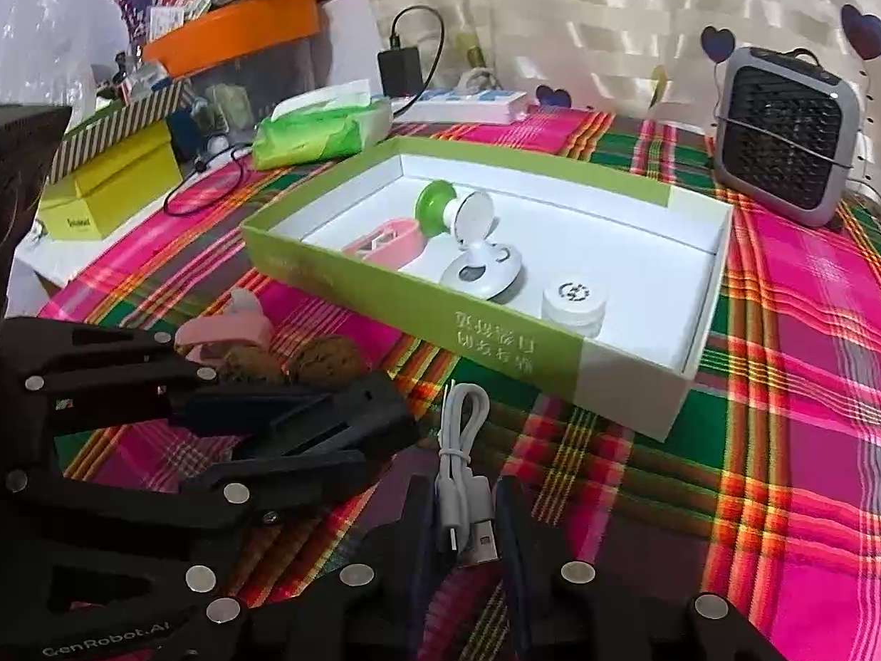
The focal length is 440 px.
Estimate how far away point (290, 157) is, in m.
0.36
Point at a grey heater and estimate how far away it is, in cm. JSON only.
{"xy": [789, 118], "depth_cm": 21.0}
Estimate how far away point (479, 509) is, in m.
0.12
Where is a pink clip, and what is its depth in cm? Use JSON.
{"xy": [393, 243], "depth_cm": 21.6}
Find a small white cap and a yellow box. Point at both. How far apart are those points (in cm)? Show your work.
Small white cap: at (575, 301), depth ≈ 17.0 cm
Yellow box: at (108, 189), depth ≈ 34.8 cm
Gap across the image ≈ 49.1 cm
Depth gap = 34.8 − 17.0 = 17.8 cm
Distance = √(gap across the image² + depth gap²) = √(49.1² + 17.8²) = 52.2 cm
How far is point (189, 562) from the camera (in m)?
0.08
